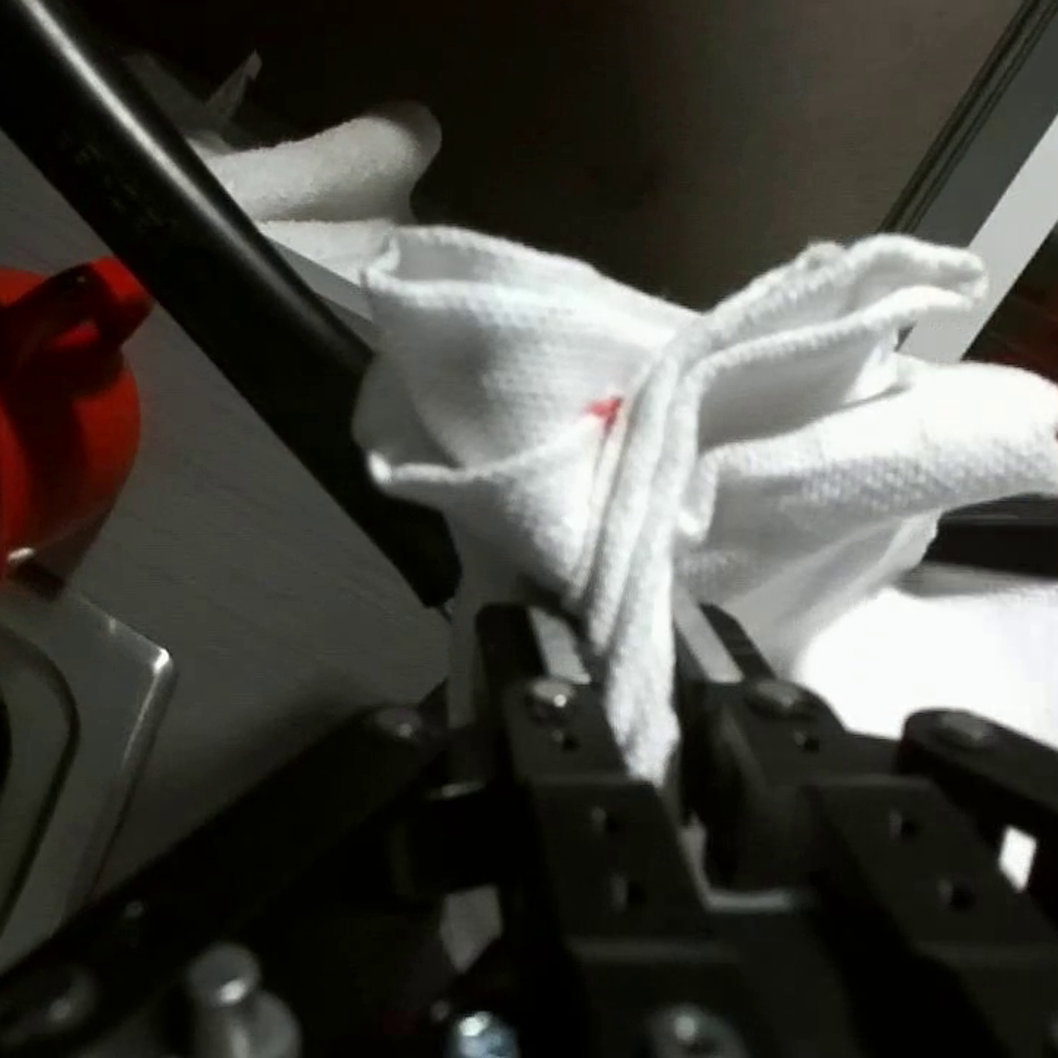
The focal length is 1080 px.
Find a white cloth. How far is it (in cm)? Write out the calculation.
Pixel: (647, 445)
Edges: (461, 550), (905, 238)
Apparent span = sqrt((905 - 461)^2 + (550 - 238)^2) = 543 px
True span ≈ 7.6 cm
Distance = focal length * true span / apparent span = 1080 * 7.6 / 543 = 15.1 cm
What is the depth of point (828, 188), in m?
1.169
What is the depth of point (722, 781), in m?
0.130
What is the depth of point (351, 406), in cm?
18.4
